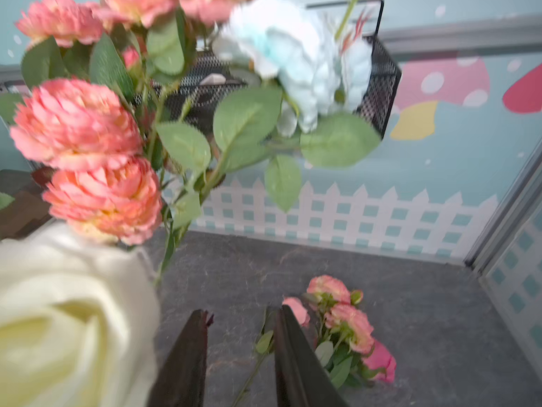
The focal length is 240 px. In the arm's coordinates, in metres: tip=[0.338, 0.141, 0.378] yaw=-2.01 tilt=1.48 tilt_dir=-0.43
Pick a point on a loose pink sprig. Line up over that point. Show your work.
Loose pink sprig: pixel (349, 325)
Going straight down, the gripper lands: below the image
Error right in the image ≈ 0.162 m
Error up in the image ≈ 0.175 m
Image right, in the arm's axes = (cos(yaw), sin(yaw)) = (cos(-2.01), sin(-2.01)) = (-0.425, -0.905)
Image up, in the arm's axes = (-sin(yaw), cos(yaw)) = (0.905, -0.425)
Move = error right * image right + error up * image up = 0.162 * (-0.425, -0.905) + 0.175 * (0.905, -0.425) = (0.090, -0.221) m
Goal = tip + move = (0.338, 0.141) + (0.090, -0.221) = (0.428, -0.080) m
Distance to move = sqrt(0.090^2 + (-0.221)^2) = 0.239 m
Lined up before the move (within 0.02 m)? 0.239 >= 0.02, so no
